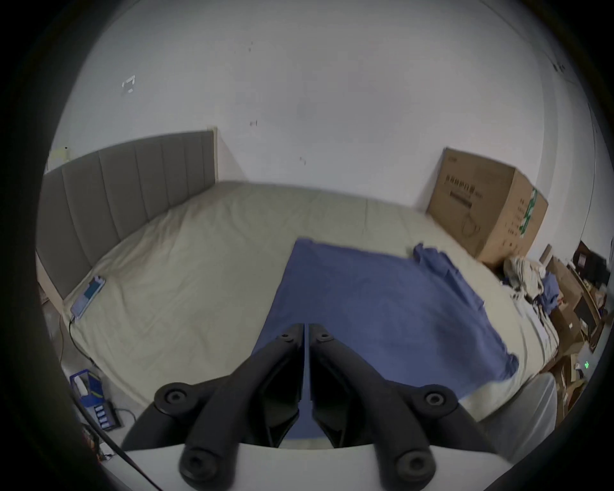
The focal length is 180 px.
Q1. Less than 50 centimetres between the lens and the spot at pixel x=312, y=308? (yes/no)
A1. Yes

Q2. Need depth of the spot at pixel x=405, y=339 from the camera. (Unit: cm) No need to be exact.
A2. 30 centimetres

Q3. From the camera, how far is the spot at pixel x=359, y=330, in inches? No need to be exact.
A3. 13 inches

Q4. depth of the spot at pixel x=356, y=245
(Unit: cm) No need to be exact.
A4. 59 centimetres

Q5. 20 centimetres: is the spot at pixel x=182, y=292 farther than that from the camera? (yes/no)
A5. Yes

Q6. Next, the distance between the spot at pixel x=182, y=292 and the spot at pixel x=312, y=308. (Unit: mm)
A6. 289 millimetres

